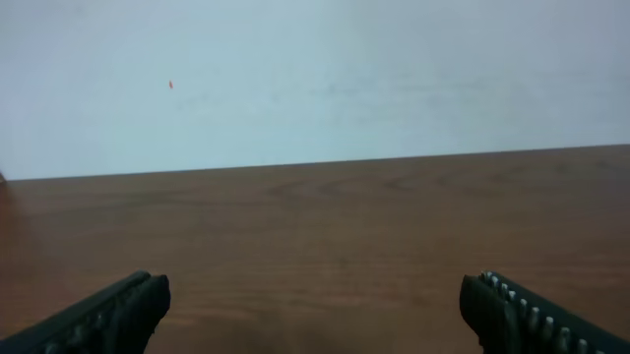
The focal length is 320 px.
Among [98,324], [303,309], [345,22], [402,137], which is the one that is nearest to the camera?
[98,324]

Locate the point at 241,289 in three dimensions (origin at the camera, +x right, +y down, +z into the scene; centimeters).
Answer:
(-8.5, 12.6, 35.9)

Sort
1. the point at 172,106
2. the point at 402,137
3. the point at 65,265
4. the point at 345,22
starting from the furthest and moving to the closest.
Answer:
the point at 402,137, the point at 172,106, the point at 345,22, the point at 65,265

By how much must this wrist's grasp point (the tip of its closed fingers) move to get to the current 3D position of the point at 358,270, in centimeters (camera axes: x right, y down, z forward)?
(5.0, 7.7, 28.3)

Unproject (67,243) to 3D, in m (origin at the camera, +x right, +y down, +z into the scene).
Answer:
(-0.346, 0.091, 0.437)

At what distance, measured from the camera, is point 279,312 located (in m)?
0.33

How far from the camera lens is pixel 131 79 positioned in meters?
0.54

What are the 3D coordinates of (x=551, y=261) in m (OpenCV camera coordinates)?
(0.284, 0.102, 0.384)

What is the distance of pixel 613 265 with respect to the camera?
375 millimetres

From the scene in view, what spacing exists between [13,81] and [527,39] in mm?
885

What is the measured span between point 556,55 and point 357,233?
506mm

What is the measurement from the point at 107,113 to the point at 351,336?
21.67 inches

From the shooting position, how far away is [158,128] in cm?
58.3

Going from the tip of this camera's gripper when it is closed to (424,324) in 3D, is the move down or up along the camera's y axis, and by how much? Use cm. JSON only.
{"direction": "down", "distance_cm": 11.2}

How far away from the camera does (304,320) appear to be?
1.056 ft

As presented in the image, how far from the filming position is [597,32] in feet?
1.86

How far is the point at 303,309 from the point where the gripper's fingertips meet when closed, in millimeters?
261

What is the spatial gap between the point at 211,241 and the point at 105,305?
14.84 inches

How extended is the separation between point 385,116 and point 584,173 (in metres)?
0.37

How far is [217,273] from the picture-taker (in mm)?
381

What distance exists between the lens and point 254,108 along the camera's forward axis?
580mm

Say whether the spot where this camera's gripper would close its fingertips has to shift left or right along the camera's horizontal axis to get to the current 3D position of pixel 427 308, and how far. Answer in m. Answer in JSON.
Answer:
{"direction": "right", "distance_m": 0.115}

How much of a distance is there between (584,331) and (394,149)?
595 mm

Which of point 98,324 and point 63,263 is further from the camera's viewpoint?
point 63,263

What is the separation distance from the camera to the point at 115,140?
0.59m

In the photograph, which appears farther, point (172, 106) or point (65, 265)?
point (172, 106)

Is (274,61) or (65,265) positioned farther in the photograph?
(274,61)
